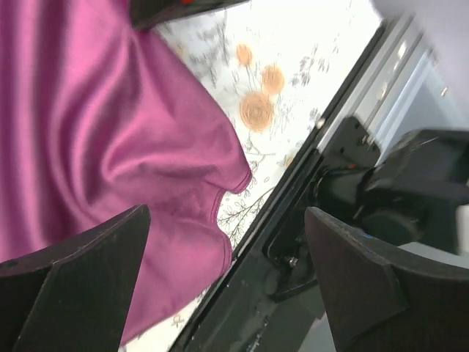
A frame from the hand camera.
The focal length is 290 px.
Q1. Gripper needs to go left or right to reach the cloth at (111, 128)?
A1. left

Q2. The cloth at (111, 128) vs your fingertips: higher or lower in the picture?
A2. higher

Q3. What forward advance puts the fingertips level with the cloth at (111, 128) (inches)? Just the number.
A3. 3.6

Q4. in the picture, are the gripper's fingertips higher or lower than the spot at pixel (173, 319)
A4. higher

